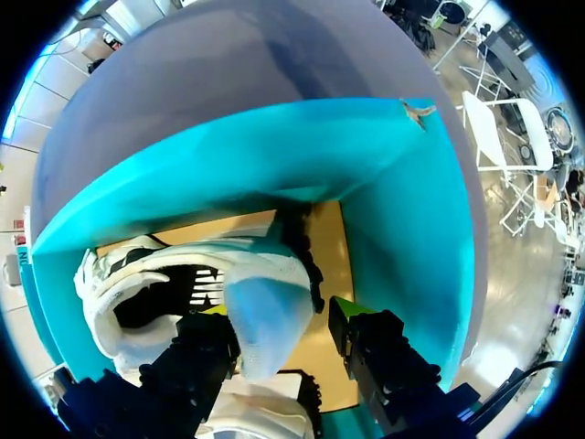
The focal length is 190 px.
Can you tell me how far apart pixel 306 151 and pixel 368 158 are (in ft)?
0.087

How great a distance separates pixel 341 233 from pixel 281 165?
0.120 meters

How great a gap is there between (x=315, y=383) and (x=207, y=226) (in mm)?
218

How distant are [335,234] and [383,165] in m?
0.106

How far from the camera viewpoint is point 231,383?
0.501ft

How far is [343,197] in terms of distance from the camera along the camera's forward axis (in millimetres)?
157

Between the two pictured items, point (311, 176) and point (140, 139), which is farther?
point (140, 139)

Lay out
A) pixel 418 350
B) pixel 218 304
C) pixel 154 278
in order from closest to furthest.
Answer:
pixel 418 350 < pixel 154 278 < pixel 218 304

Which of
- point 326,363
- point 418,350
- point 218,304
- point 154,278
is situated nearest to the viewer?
point 418,350

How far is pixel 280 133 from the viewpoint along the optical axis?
0.047 m

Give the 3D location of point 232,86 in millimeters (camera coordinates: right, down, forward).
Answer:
(-72, -169, 186)

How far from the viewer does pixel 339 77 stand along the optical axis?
18.2 centimetres

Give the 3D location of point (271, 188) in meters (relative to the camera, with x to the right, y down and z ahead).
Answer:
(-0.010, -0.018, 0.098)

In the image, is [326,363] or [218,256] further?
[326,363]

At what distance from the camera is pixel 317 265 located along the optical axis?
175mm

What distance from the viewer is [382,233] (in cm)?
9.5

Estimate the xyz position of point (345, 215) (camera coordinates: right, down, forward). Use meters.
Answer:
(0.048, -0.008, 0.166)

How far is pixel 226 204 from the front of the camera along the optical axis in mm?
116

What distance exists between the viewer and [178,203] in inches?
3.53

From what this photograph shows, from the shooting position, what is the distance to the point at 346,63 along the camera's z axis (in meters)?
0.182

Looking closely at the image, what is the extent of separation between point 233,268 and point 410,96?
28.2 cm

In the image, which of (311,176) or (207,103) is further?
(207,103)

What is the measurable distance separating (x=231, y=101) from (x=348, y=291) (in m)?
0.243
